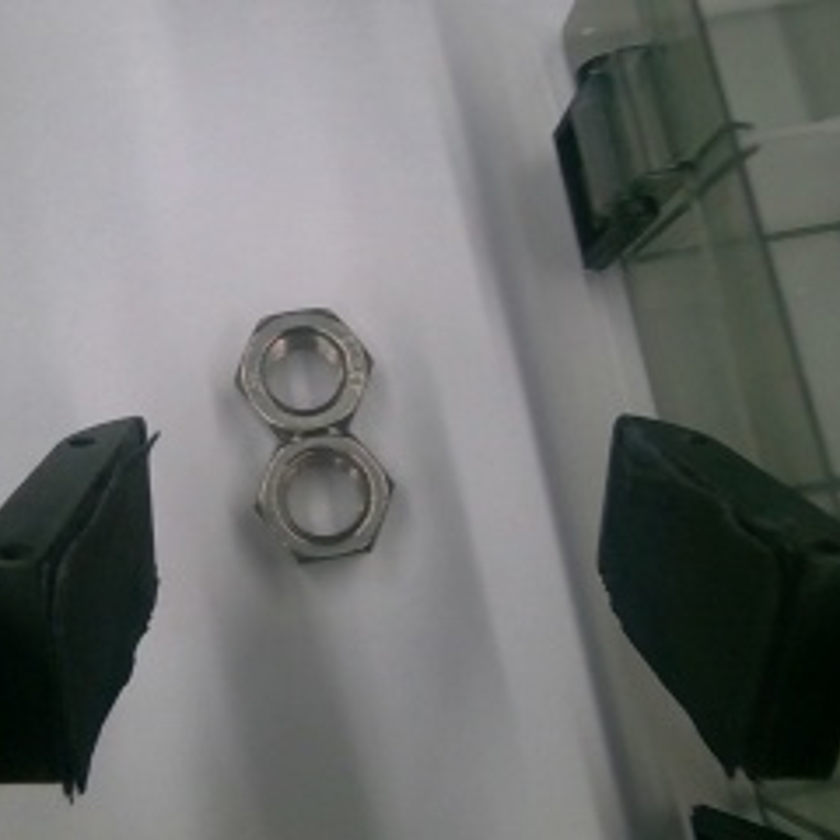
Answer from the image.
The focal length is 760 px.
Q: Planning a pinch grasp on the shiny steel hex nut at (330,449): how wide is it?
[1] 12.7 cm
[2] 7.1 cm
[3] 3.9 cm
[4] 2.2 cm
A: [4] 2.2 cm
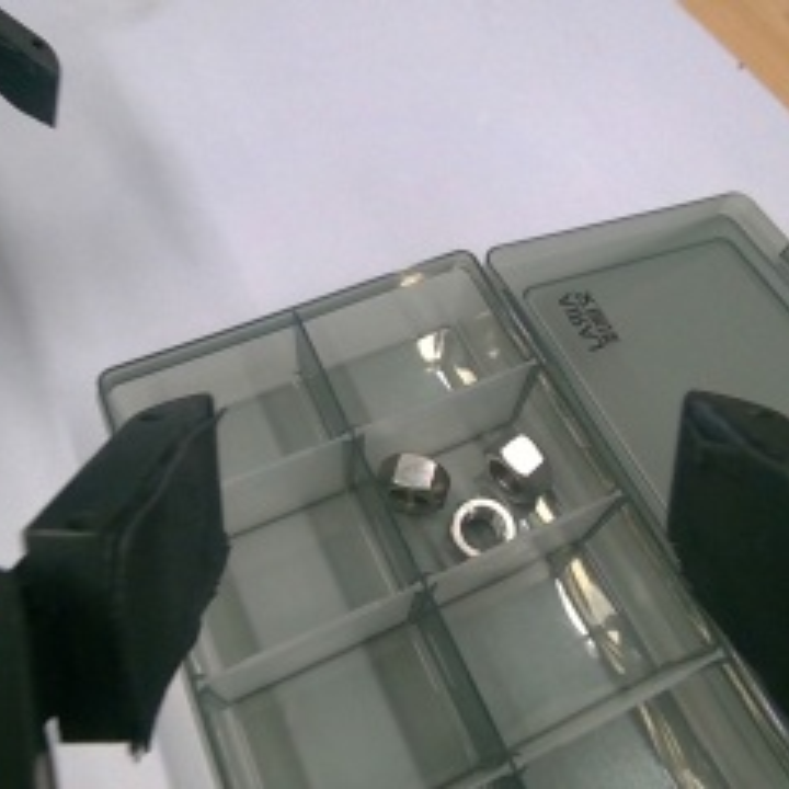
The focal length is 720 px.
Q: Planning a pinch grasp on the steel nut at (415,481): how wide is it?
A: 2.2 cm
